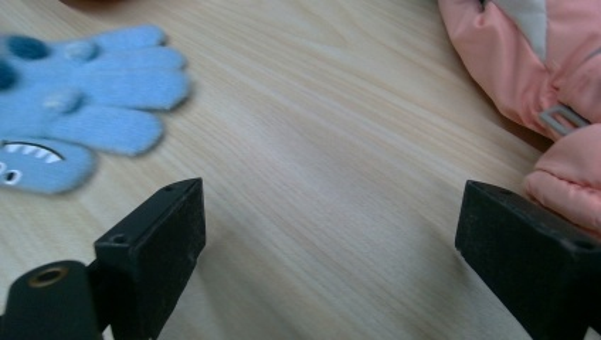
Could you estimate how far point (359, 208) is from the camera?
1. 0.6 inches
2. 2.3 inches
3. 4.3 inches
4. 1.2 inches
3. 4.3 inches
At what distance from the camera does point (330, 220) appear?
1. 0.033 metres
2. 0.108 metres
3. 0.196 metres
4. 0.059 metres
2. 0.108 metres
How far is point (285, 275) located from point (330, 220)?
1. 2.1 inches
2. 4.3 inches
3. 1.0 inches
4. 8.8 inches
3. 1.0 inches
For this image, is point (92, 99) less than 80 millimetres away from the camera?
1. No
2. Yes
1. No
